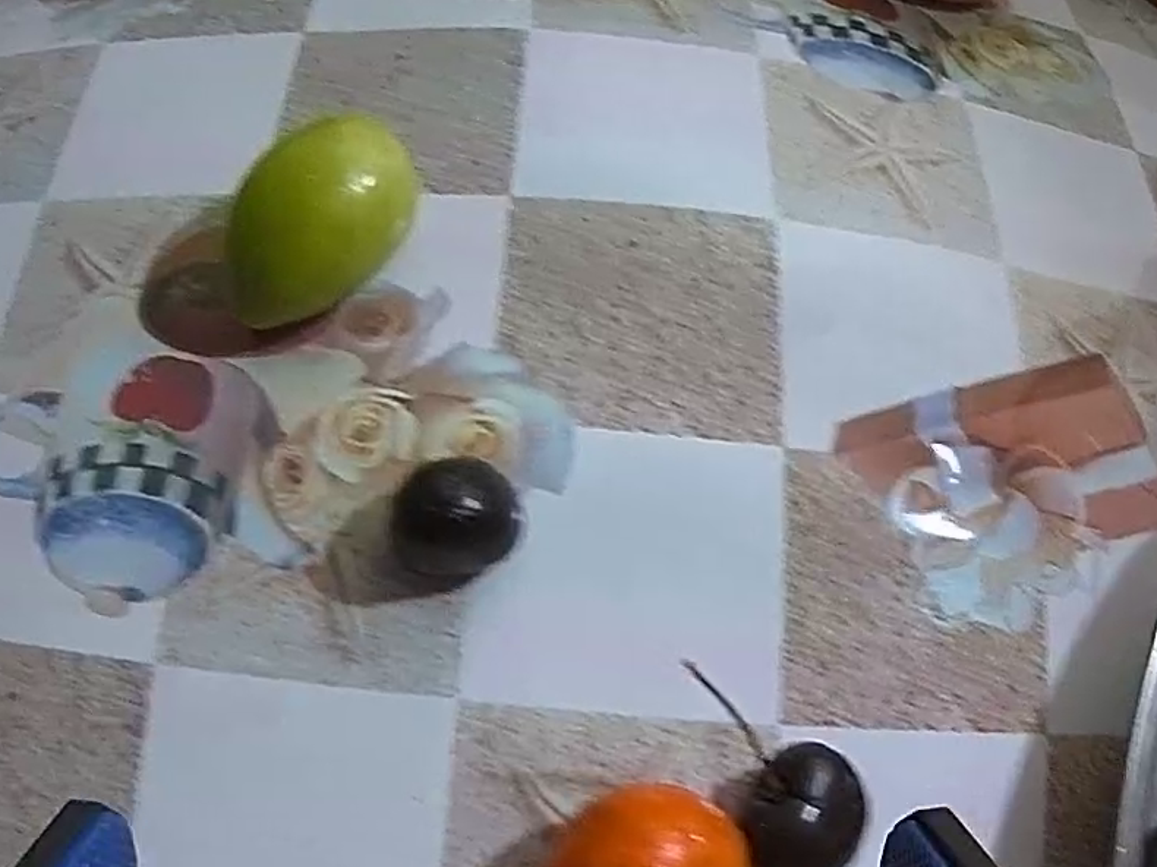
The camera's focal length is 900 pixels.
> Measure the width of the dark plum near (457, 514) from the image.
approx. 2.7 cm
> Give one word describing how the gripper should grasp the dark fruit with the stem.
Gently
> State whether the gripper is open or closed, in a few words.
The gripper is open.
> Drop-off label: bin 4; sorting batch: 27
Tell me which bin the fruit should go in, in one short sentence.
The fruit should go in bin 4.
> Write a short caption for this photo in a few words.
Fruit on a checkered tablecloth
